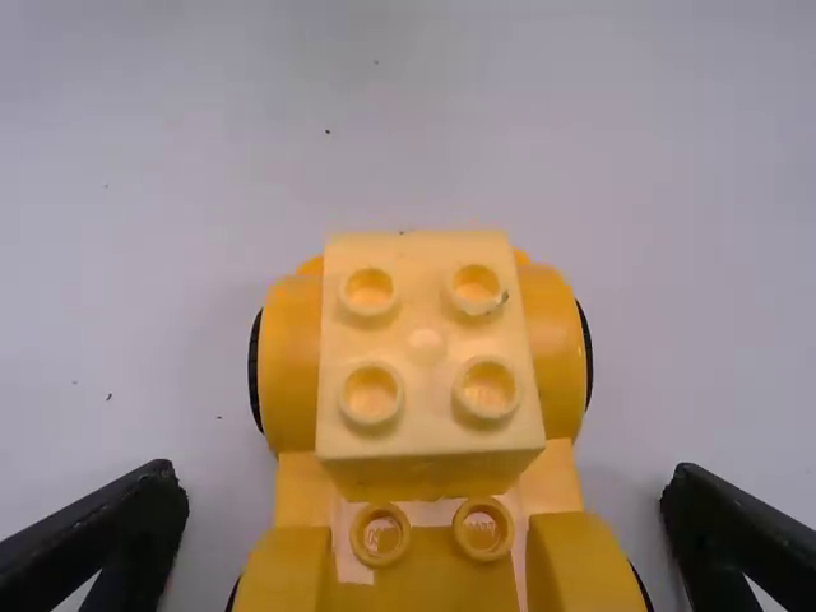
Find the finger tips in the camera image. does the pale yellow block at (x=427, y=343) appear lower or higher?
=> Higher.
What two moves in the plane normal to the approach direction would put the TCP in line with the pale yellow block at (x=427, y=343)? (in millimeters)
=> 1mm to the right and 35mm up.
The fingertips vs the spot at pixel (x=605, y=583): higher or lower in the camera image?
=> Higher.
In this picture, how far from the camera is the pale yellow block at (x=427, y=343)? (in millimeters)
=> 75mm.
